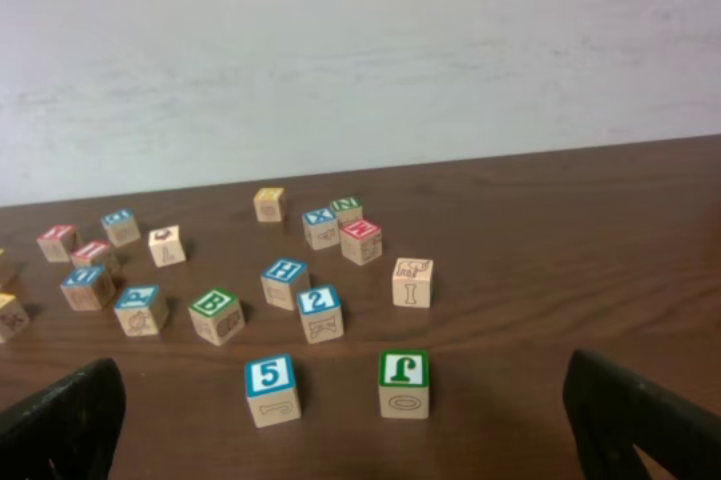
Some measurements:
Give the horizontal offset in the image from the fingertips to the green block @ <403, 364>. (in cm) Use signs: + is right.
4.2
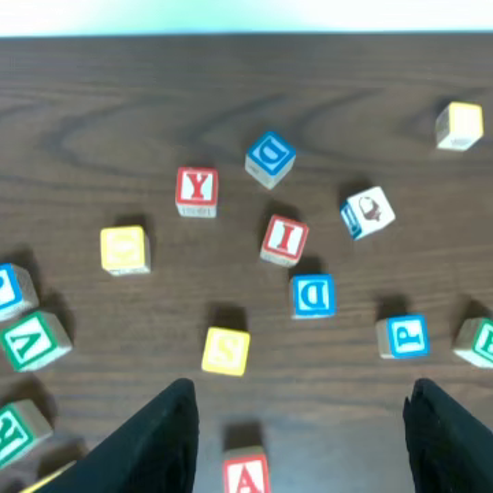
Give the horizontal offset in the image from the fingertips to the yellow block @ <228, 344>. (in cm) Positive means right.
-5.0
